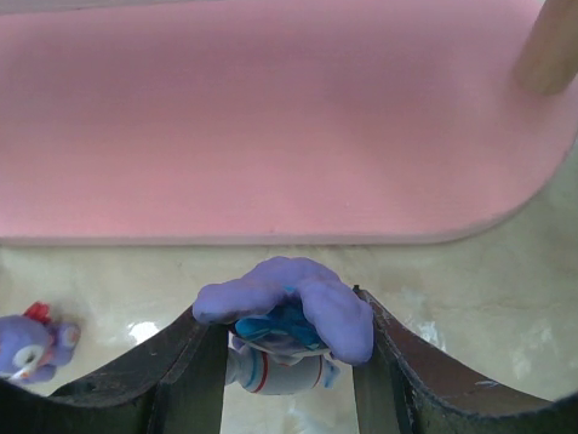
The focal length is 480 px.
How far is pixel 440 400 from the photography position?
0.060 m

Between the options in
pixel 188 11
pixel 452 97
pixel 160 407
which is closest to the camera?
pixel 160 407

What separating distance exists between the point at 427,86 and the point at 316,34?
0.235ft

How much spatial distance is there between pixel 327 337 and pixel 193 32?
0.240 meters

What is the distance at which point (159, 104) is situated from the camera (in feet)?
0.907

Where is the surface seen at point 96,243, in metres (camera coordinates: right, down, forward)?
(-0.105, 0.014, 0.260)

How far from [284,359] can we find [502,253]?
0.514 feet

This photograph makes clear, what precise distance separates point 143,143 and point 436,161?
0.519 ft

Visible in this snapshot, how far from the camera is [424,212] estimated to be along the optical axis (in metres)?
0.233

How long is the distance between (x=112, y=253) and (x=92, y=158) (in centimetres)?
5.5

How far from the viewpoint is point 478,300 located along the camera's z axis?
0.791 ft

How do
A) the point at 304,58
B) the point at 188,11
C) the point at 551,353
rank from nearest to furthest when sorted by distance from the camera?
the point at 551,353, the point at 304,58, the point at 188,11

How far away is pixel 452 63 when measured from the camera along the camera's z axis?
0.862 feet

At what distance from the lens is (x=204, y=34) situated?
291 millimetres

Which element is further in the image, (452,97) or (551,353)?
(452,97)

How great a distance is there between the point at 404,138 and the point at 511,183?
2.27 inches

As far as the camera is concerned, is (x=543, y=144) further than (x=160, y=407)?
Yes

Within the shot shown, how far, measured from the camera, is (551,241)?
24.7 cm

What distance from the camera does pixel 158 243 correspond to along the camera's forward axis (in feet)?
0.842

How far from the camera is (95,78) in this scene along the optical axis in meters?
0.289

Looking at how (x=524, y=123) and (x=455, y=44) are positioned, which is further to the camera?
(x=455, y=44)

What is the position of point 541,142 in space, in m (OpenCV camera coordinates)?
(0.127, -0.037, 0.239)

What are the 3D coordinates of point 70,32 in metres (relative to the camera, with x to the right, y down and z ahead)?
(-0.137, -0.116, 0.305)
